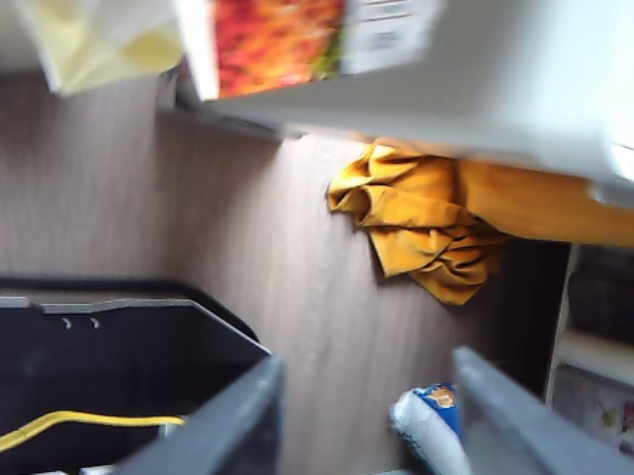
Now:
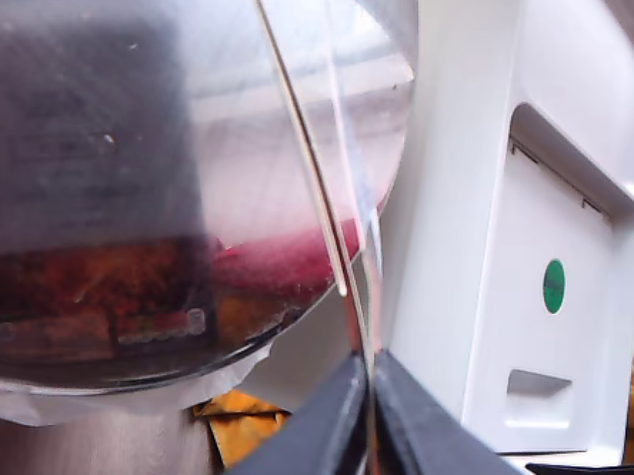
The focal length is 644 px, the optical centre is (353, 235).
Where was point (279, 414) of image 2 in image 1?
[433, 230]
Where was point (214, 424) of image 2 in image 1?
[374, 234]
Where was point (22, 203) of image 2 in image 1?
out of view
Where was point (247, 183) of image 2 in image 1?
out of view
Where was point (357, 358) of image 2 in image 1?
on the gripper
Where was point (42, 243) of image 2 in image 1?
out of view
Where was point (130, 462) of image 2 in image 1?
[304, 261]
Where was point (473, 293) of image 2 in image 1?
out of view
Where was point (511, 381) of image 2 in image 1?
out of view
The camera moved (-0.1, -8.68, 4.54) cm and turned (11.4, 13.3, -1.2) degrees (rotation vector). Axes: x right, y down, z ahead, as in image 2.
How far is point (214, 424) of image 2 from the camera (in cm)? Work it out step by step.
Same point in image 1: (374, 234)
Lens distortion: small
Corrected for the turn = (374, 234) rotated by (-11.4, -13.3, 1.2) degrees = (220, 365)
Parallax in y = 365 - 424 = -59 px
Pixels from centre = 365 - 235 = 130 px
Depth = (focal length × move down - pixels from centre × move ahead) / parallax = (644 × (-8.68) - 130 × 4.54) / (-59) = (-5589.92 - 590.2) / (-59) = -6180.12 / (-59) = 104.7 cm
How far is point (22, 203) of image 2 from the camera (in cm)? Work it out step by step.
Same point in image 1: out of view, so can't triangulate
Depth by eye ≈ 16.8 cm
